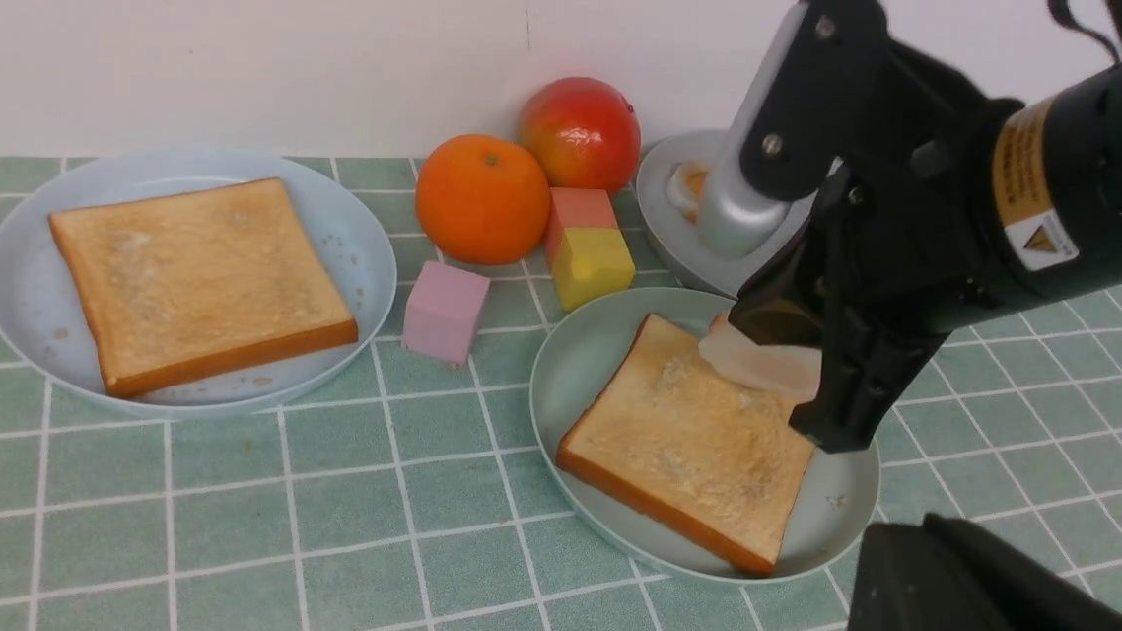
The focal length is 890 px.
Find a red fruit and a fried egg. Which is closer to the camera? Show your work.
Red fruit: pixel (579, 133), depth ≈ 52.1 cm
Fried egg: pixel (759, 368), depth ≈ 43.0 cm
Depths: 43.0 < 52.1
Answer: fried egg
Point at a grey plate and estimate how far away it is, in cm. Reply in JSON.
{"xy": [666, 211], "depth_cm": 58.5}
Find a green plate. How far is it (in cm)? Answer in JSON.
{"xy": [581, 375], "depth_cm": 47.3}
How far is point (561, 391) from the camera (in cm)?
46.2
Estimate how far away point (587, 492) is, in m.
0.419
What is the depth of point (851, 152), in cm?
27.0
